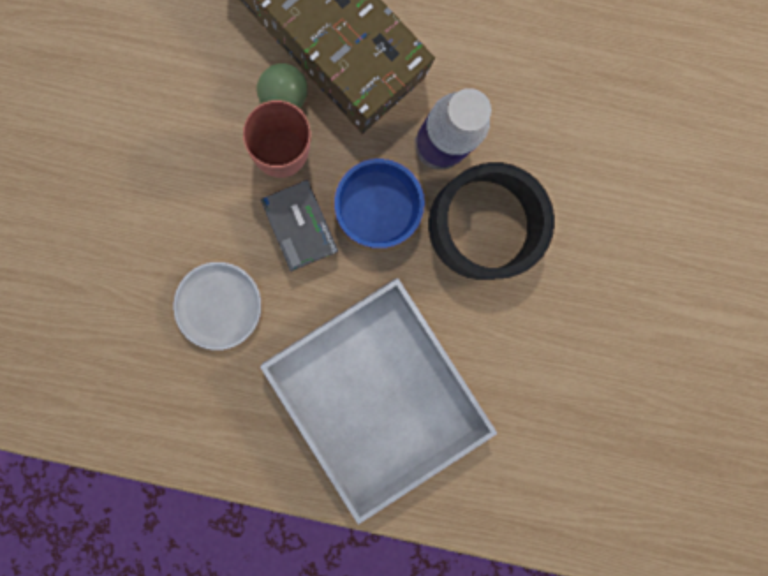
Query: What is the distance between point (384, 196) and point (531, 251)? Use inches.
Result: Approximately 5.0 inches
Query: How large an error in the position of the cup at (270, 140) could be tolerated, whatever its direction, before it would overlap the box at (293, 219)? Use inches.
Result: Approximately 0.4 inches
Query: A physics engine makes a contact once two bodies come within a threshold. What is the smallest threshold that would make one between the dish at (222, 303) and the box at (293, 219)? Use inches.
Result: Approximately 1.2 inches
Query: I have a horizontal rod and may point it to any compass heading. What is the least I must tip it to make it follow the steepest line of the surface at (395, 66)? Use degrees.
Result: Approximately 0 deg
